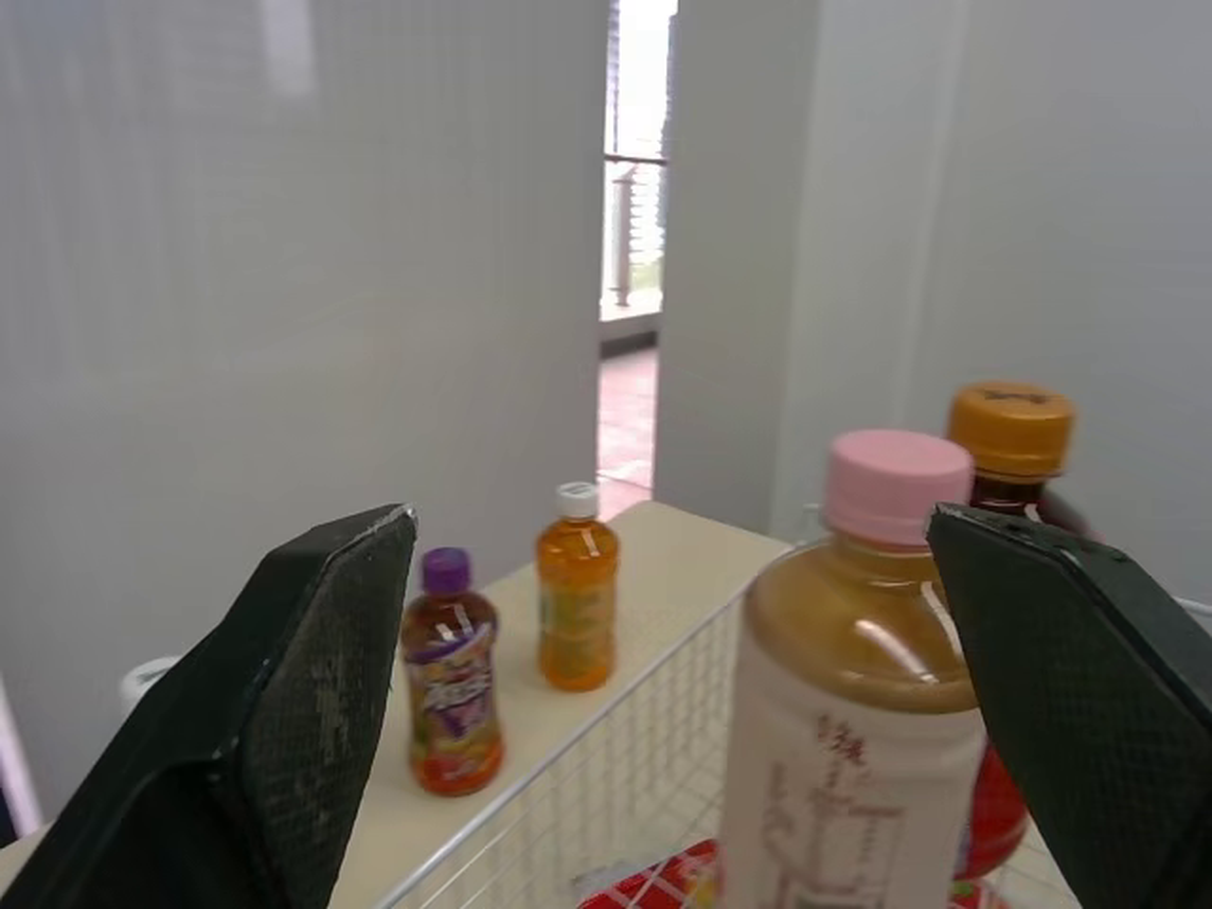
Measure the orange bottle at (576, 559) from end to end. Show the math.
True size ~ 15.9 cm
Edge pixels: (576, 483), (576, 692)
Apparent size = 692 - 483 = 209 px
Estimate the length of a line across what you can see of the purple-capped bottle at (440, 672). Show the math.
True size ~ 5.2 cm
Edge pixels: (405, 674), (494, 670)
Apparent size = sqrt((494 - 405)**2 + (674 - 670)**2) = 89 px
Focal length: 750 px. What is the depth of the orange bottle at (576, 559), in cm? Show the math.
Depth = focal length * true size / apparent size = 750 * 15.9 / 209 = 57.1 cm
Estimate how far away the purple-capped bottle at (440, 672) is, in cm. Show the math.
Depth = focal length * true size / apparent size = 750 * 5.2 / 89 = 43.8 cm
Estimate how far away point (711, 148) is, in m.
0.896
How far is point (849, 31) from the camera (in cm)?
80.7
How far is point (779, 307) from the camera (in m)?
0.886
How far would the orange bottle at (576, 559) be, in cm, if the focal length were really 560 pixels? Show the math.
Depth = focal length * true size / apparent size = 560 * 15.9 / 209 = 42.6 cm
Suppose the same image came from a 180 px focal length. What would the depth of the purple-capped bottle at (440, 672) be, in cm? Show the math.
Depth = focal length * true size / apparent size = 180 * 5.2 / 89 = 10.5 cm
